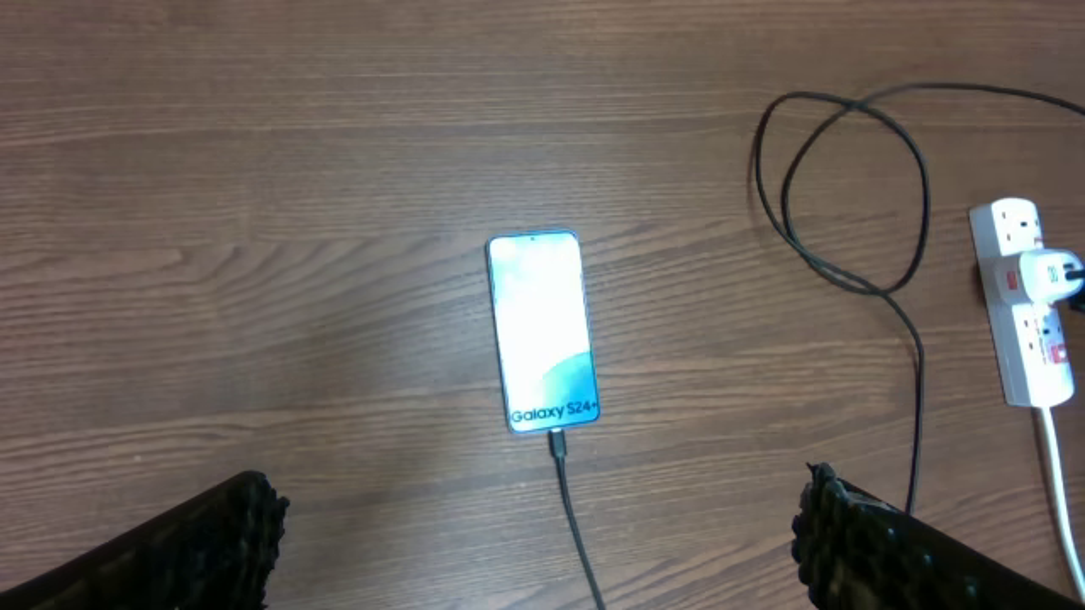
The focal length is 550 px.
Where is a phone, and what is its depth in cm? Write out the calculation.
Pixel: (536, 270)
Opposite edges: (530, 232), (555, 427)
Size in pixels = √((555 - 530)² + (427 - 232)²) = 197 px
Actual size ≈ 15.7 cm
Depth = focal length × actual size / size in pixels = 550 × 15.7 / 197 = 43.8 cm
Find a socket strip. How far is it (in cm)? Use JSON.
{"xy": [1026, 327], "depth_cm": 53.4}
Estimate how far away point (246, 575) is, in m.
0.087
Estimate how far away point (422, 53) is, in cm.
45.4
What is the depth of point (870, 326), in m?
0.523
